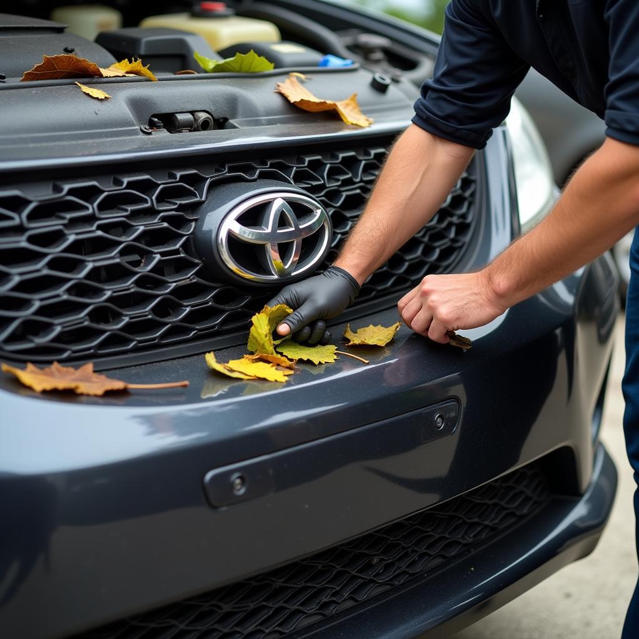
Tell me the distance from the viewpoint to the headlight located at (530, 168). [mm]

Maybe 2090 millimeters.

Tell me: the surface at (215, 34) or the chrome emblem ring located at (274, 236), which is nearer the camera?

The chrome emblem ring located at (274, 236) is nearer.

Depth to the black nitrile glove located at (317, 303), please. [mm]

1678 millimeters or so.

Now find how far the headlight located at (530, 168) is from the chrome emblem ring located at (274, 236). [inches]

It's about 24.5 inches.

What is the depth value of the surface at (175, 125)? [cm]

Roughly 172.7 centimeters from the viewpoint.

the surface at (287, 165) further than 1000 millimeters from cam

Yes

